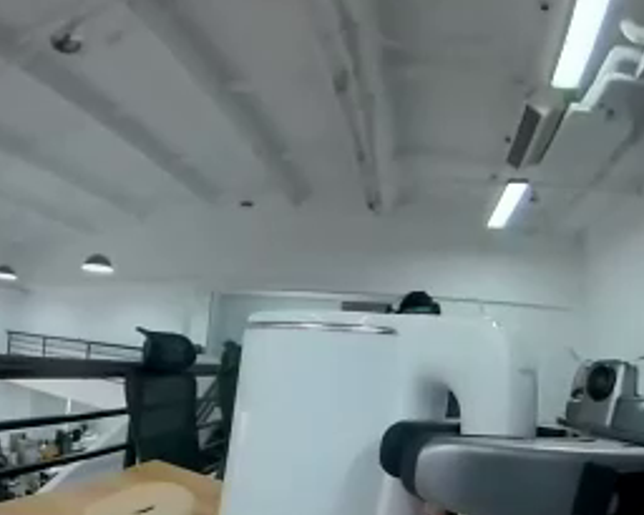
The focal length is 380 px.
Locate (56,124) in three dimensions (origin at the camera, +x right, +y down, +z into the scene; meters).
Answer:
(-2.737, -1.664, 3.488)

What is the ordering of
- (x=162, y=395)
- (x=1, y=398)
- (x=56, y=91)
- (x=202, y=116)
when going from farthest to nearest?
(x=1, y=398) → (x=202, y=116) → (x=56, y=91) → (x=162, y=395)

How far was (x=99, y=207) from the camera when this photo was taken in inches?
209.49

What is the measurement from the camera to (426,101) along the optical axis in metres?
3.730

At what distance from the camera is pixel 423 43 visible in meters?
3.013

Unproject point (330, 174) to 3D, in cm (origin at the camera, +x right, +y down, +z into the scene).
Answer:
(13.8, -107.5, 530.0)

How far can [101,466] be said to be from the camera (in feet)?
4.233

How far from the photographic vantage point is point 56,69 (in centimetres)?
284.3

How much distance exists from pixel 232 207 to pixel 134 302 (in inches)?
88.58

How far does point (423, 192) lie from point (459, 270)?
1.151 m

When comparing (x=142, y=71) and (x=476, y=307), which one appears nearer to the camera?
(x=142, y=71)

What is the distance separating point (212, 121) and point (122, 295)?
334.9 centimetres

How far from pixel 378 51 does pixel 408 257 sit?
326.6cm

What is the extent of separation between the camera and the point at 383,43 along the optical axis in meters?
3.036

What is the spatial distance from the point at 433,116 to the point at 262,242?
3.036 metres

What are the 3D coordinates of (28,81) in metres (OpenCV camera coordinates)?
(-2.509, -1.866, 2.780)

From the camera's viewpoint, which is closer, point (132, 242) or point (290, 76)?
point (290, 76)

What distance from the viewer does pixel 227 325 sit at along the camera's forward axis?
19.655 ft

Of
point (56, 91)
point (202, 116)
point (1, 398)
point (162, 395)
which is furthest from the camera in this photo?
point (1, 398)

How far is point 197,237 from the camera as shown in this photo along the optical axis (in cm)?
594.1

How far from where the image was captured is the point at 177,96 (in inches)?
143.00

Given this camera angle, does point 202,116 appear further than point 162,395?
Yes

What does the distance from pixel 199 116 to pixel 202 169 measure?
4.102ft
